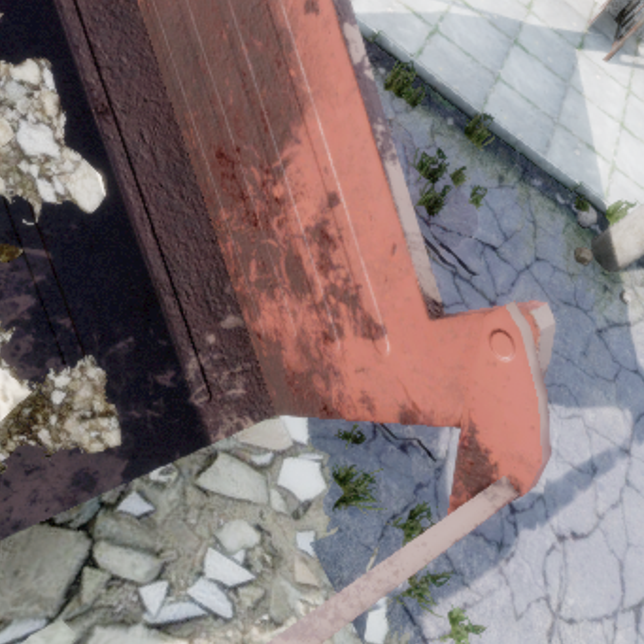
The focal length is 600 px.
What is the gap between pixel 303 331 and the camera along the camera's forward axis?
2.57m

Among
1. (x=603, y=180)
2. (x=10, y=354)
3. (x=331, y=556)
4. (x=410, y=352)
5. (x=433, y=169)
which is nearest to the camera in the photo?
(x=410, y=352)

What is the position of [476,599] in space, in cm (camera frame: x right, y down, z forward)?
(121, 212, 455)

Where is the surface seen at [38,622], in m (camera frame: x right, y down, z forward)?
(-1.38, 1.50, 3.25)

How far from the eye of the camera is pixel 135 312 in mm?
2795

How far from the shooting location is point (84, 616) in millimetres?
3278

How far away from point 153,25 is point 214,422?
1850 millimetres

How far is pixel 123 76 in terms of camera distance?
286 cm

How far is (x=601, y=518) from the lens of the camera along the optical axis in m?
5.28

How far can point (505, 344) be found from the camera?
157cm

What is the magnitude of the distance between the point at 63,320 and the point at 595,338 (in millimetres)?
5408

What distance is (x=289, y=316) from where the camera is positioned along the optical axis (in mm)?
2630

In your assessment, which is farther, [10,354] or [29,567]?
[29,567]

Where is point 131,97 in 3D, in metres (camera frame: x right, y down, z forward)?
(-0.85, -1.03, 2.87)

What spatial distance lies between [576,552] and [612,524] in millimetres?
550

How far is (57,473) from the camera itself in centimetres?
259

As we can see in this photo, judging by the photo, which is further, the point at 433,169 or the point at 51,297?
the point at 433,169

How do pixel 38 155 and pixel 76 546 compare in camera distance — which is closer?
pixel 38 155

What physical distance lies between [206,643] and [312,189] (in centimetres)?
247

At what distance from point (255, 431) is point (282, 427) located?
7.9 inches

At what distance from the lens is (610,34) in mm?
9427

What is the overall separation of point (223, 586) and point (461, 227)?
13.6 feet

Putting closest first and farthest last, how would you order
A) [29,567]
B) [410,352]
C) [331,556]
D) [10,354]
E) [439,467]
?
[410,352] < [10,354] < [29,567] < [331,556] < [439,467]
